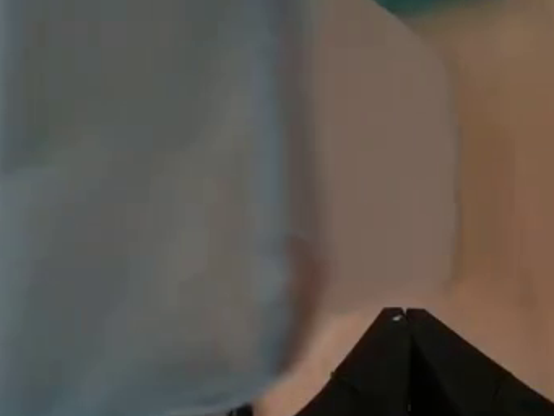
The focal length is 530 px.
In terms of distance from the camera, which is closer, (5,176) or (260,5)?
(5,176)

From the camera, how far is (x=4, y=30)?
0.496 feet

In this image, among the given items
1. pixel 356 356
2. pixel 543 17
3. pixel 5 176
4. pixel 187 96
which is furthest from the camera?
pixel 543 17

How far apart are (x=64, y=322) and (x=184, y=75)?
0.087m

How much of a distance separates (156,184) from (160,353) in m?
0.057

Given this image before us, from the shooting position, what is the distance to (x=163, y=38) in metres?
0.182

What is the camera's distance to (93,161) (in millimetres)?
166

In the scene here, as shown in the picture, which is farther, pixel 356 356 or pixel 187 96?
pixel 187 96

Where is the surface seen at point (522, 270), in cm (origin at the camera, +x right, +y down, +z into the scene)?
(15.4, 3.9, 31.1)

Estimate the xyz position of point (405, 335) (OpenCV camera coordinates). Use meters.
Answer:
(0.022, 0.022, 0.087)

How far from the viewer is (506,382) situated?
0.220 ft

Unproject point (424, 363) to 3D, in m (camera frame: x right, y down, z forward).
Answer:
(0.023, 0.025, 0.080)

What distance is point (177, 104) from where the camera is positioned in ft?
0.607

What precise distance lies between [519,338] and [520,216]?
0.255 ft

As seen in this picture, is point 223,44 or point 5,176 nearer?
point 5,176

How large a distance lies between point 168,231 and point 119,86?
48 millimetres

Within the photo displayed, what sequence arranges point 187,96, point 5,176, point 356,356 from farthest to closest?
1. point 187,96
2. point 5,176
3. point 356,356

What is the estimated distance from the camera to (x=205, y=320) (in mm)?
195

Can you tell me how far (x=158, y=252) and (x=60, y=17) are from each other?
74 mm

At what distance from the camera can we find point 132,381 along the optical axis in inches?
7.09

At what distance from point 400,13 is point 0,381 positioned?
1.078 feet

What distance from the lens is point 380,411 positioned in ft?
0.202

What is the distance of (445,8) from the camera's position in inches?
14.05
